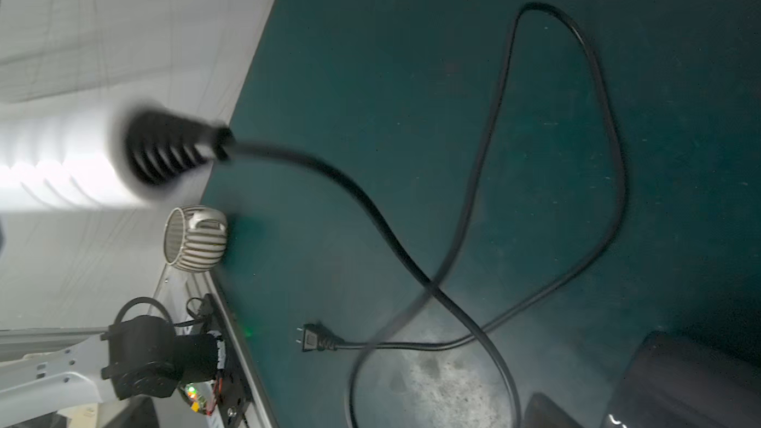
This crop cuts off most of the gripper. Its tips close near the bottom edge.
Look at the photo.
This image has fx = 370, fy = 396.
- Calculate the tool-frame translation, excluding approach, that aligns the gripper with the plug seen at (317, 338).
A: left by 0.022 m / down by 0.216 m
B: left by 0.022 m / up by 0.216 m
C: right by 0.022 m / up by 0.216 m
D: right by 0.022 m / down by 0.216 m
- A
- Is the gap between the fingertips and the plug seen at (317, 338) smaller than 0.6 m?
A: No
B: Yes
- B
